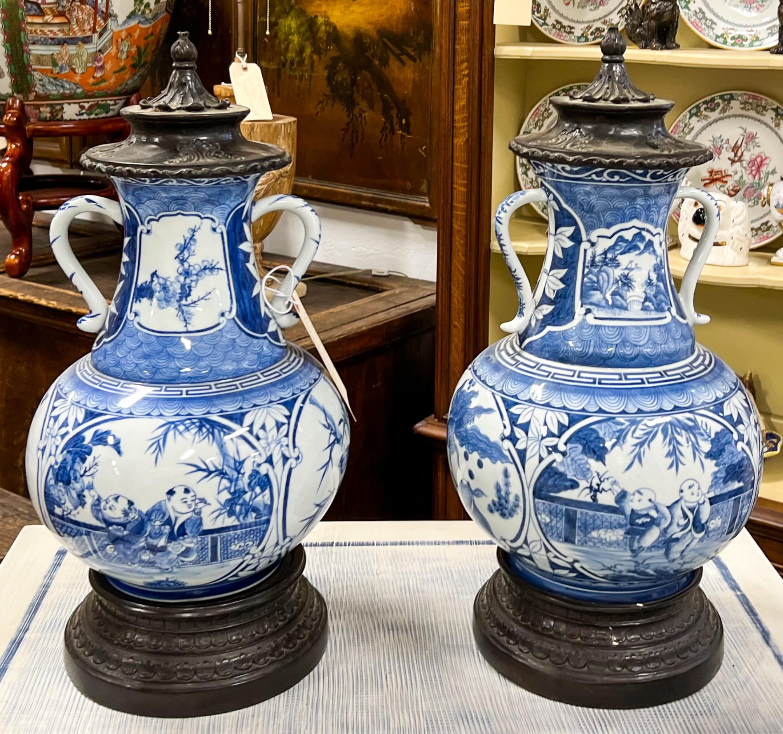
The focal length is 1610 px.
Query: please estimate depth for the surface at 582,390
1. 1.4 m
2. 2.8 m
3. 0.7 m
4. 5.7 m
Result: 1
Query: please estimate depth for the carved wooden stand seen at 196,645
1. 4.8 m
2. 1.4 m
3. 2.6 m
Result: 2
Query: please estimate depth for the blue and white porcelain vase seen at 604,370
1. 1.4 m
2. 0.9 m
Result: 1
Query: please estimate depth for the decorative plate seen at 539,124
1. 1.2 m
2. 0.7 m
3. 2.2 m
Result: 3
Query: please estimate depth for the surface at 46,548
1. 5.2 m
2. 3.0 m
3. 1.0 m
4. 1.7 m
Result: 4
